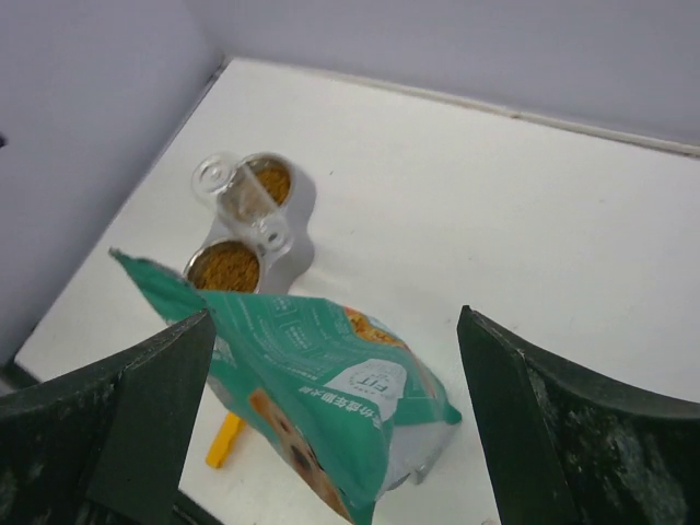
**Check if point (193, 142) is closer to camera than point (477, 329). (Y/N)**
N

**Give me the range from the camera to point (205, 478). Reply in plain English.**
The camera is 56.2 centimeters from point (205, 478).

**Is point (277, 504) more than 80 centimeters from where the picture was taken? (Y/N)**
N

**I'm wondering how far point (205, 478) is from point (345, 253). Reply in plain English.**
approx 36.2 centimeters

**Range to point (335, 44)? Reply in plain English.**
It's roughly 74.5 centimeters from the lens.

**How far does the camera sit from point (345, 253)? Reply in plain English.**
About 64.9 centimeters from the camera.

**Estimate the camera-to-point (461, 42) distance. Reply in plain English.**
62.1 centimeters, roughly.

